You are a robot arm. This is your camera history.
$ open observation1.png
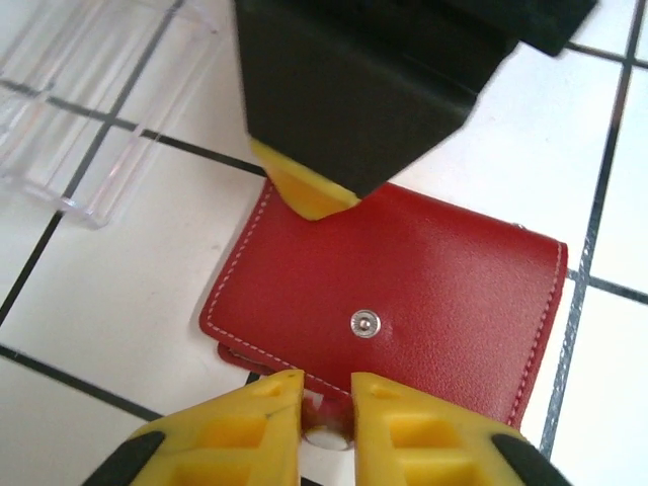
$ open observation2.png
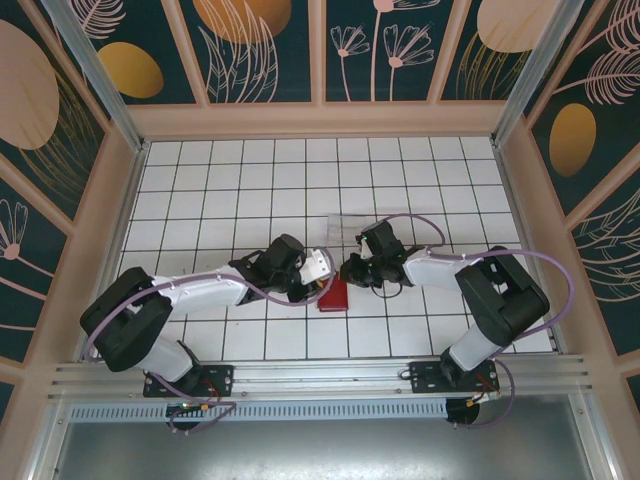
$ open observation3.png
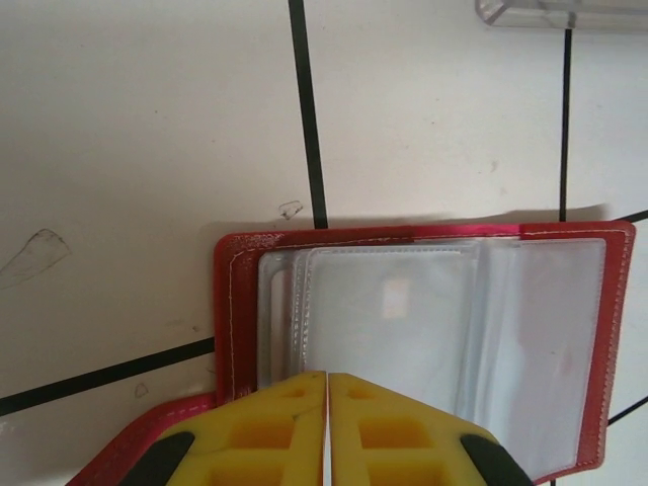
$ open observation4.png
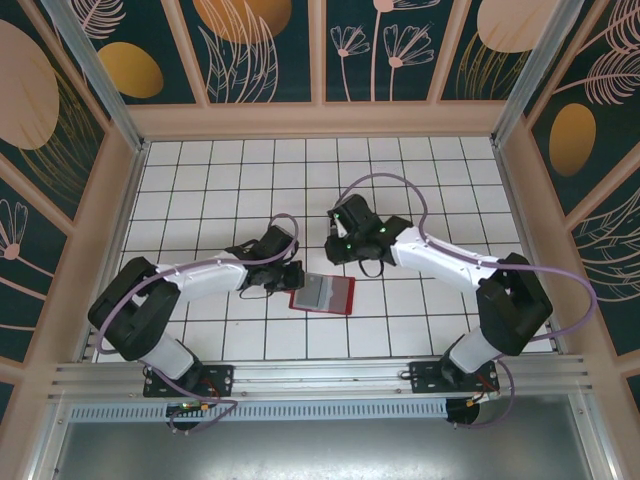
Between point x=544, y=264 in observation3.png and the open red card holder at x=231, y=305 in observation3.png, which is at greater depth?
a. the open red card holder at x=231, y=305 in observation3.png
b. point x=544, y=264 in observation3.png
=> b
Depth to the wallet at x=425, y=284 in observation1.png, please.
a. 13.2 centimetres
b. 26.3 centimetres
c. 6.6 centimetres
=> a
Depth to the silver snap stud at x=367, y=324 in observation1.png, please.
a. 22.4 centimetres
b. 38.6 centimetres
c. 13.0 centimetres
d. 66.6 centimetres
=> c
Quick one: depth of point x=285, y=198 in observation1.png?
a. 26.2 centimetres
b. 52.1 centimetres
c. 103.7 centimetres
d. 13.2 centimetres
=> d
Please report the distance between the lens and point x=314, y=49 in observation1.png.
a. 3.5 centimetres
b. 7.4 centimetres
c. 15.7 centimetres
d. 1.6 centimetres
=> b
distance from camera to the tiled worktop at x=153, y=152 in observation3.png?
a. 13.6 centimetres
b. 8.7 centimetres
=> b
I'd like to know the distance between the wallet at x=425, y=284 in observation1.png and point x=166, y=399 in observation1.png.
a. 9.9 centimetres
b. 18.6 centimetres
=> a
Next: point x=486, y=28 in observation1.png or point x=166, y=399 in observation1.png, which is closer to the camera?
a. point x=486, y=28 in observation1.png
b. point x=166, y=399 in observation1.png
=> a
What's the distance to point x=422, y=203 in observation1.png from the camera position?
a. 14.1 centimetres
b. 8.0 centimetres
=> a
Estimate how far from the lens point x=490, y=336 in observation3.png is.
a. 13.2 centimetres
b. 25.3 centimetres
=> a
